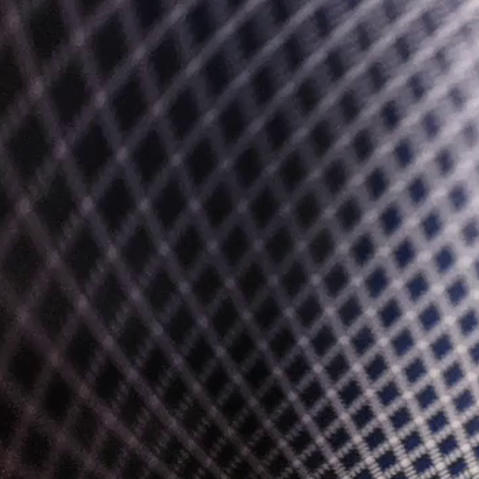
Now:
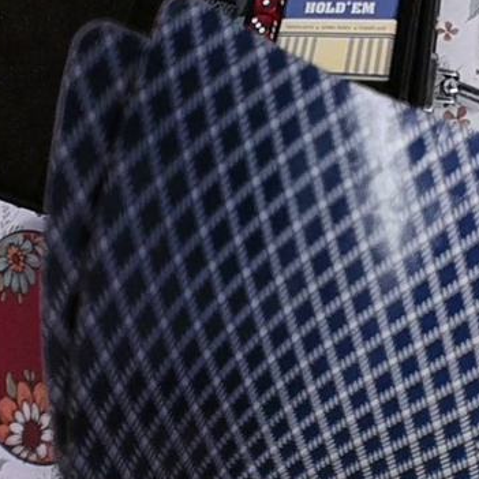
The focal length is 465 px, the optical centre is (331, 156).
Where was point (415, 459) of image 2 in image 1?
moved
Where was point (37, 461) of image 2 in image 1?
out of view
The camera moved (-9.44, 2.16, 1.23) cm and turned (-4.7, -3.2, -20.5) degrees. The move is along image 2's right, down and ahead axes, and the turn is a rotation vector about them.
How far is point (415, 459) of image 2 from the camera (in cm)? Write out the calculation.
In image 1: it moved, so can't triangulate
Estimated depth ≈ 4.7 cm
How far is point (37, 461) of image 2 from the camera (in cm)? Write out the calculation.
In image 1: out of view, so can't triangulate
Estimated depth ≈ 21.2 cm
